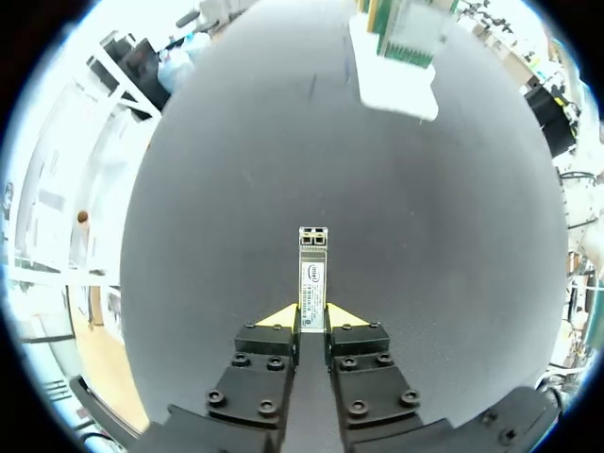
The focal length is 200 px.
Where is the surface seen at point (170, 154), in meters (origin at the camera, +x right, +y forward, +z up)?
(-0.140, 0.149, 0.076)

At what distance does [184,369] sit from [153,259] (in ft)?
0.340

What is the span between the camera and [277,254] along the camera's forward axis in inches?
5.20

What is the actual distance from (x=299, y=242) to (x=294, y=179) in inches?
1.77

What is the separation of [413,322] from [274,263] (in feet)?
0.362

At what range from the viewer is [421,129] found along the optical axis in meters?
0.144

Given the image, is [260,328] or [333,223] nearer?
[260,328]

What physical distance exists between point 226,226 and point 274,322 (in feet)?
0.263

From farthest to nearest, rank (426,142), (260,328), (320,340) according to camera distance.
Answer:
(426,142)
(320,340)
(260,328)

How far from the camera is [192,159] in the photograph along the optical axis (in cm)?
14.7

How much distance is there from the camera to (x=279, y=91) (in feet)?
0.506

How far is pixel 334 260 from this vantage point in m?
0.130

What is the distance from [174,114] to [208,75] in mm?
68

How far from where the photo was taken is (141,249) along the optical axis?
5.34 inches

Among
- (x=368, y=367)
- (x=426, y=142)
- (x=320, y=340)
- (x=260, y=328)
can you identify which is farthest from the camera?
(x=426, y=142)

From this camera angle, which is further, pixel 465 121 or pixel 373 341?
pixel 465 121

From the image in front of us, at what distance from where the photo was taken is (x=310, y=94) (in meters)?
0.152

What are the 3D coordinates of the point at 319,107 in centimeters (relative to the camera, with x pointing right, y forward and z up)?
(0.7, 14.9, 10.8)

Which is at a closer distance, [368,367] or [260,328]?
[368,367]

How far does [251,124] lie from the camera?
149 millimetres

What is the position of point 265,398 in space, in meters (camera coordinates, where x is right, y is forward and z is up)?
(-0.015, 0.045, -0.054)

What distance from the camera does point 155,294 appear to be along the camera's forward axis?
0.129m

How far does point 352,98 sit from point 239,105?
0.350 ft
